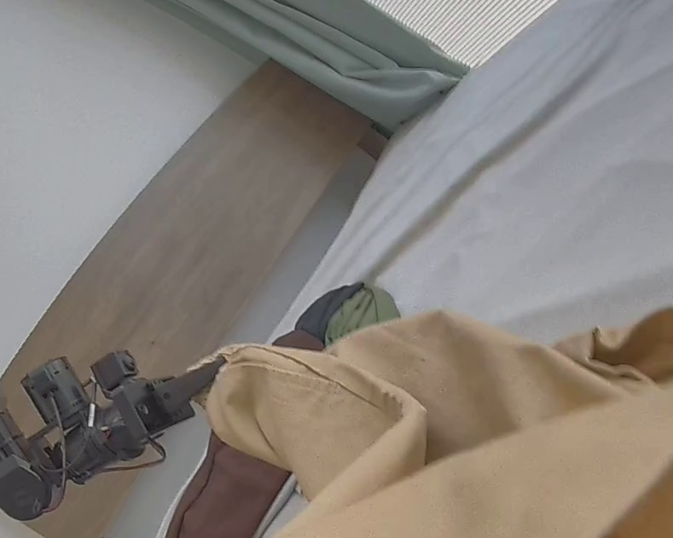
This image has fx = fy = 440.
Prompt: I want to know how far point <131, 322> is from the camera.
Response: 37.8 in

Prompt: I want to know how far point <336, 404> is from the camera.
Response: 9.6 in

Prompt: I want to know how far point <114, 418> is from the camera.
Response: 14.4 in

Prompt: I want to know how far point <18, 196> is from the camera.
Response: 39.2 in

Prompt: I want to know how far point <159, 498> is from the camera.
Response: 34.3 in

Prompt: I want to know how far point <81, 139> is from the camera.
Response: 44.2 in

